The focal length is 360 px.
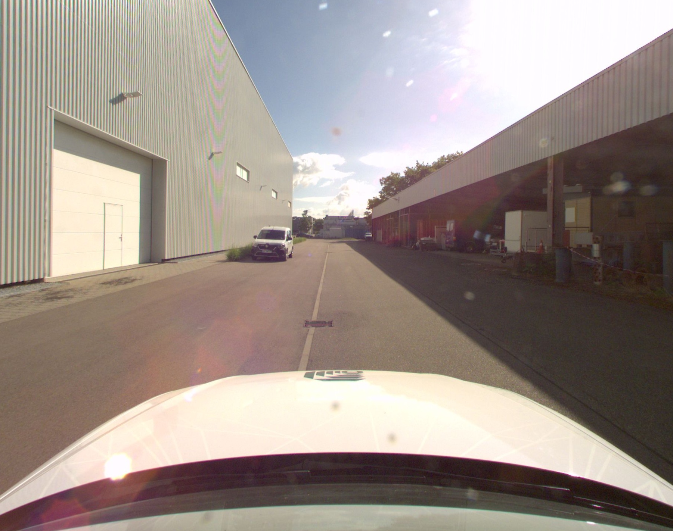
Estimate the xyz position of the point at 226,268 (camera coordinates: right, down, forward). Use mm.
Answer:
(-4368, 106, 14309)

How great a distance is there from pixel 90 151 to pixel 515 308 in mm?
12867

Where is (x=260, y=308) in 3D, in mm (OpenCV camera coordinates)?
(-1577, 846, 7468)

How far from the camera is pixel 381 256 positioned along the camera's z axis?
874 inches

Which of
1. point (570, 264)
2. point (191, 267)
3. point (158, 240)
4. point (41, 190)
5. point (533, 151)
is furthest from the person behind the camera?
point (158, 240)

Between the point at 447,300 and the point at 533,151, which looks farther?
the point at 533,151

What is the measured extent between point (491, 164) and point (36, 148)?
16.2m

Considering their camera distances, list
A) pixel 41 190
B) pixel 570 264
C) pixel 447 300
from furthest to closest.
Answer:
pixel 570 264
pixel 41 190
pixel 447 300

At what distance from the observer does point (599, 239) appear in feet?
31.8

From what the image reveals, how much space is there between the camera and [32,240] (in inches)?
333

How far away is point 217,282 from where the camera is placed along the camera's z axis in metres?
10.7

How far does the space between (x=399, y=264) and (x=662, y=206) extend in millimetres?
9695

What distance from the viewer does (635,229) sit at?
12897 mm

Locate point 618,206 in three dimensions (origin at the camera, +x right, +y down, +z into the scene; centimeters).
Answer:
(1045, -220, 1354)

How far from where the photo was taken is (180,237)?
55.5 ft

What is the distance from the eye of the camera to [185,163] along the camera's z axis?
55.7ft

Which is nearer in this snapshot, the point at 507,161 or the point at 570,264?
the point at 570,264

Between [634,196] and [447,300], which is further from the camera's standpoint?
[634,196]

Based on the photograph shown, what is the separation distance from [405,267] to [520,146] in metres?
6.35

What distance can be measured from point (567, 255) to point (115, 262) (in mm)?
14669

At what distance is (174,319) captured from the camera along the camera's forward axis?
248 inches

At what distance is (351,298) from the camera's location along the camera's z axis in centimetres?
870

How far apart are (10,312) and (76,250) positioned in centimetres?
544
